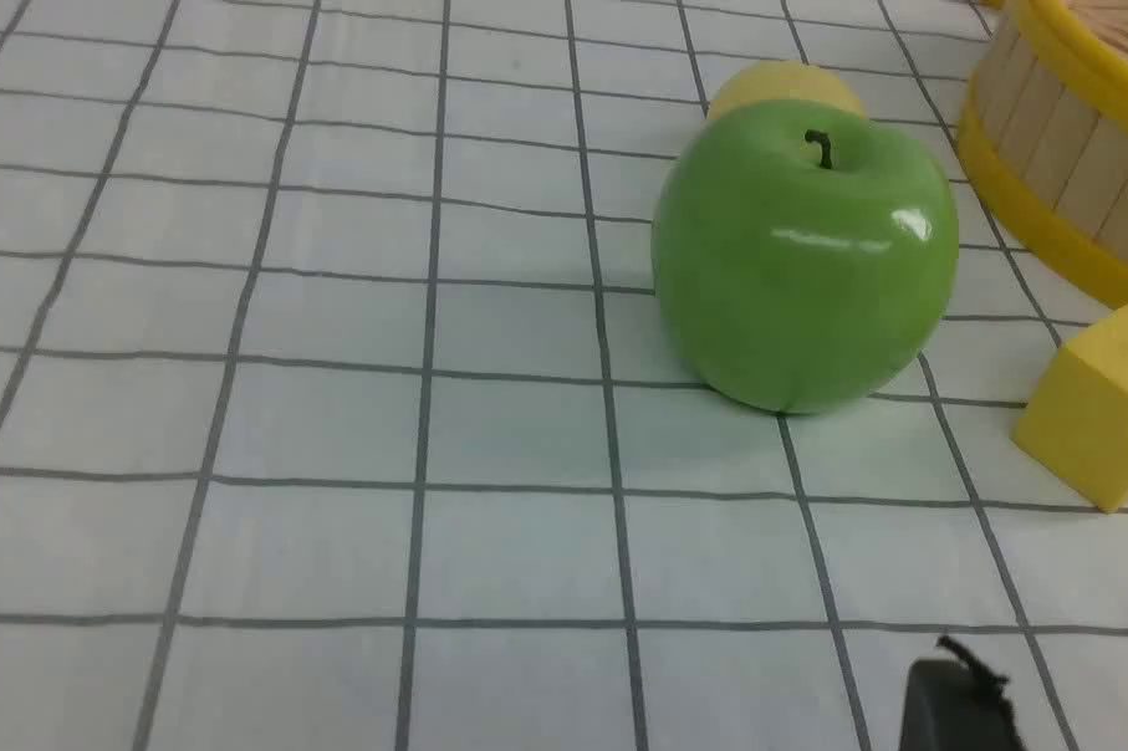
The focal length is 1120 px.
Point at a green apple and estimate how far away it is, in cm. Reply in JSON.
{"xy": [804, 225], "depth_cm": 26.5}
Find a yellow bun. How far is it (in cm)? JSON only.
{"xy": [775, 72], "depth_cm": 37.8}
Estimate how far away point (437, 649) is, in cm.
23.8
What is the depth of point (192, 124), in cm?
35.9
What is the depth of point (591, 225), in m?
0.355
